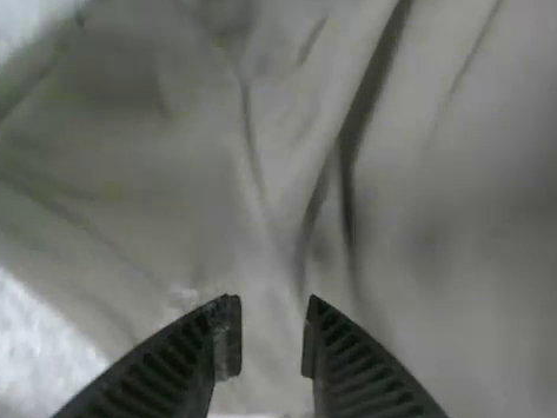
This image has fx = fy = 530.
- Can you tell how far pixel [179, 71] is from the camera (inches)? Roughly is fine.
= 6
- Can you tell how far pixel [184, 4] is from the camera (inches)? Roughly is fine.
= 5
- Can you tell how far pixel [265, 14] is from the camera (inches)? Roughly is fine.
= 5
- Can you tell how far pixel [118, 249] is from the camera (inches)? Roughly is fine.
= 7
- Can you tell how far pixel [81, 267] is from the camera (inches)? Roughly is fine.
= 7
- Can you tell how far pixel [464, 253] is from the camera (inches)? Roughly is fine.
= 7
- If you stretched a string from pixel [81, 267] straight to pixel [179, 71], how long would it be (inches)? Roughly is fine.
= 3
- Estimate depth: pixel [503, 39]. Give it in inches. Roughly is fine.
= 5
